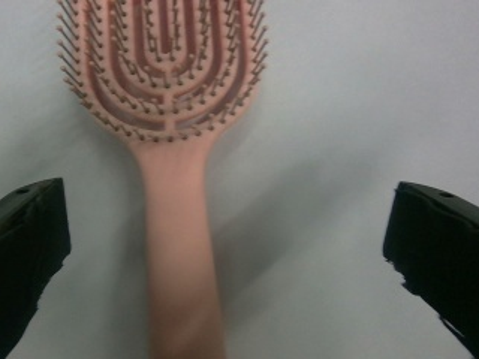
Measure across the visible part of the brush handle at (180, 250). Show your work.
True size ≈ 2.2 cm
Endpoints: (147, 253), (211, 249)
Size in the image = sqrt((211 - 147)^2 + (253 - 249)^2) = 64 px
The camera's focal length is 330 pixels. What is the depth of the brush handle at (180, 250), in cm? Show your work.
Distance = focal length * true size / size in the image = 330 * 2.2 / 64 = 11.3 cm
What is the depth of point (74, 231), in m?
0.131
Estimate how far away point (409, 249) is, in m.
0.082
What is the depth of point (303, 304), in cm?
13.3
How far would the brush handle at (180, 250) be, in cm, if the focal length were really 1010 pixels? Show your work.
Distance = focal length * true size / size in the image = 1010 * 2.2 / 64 = 34.7 cm
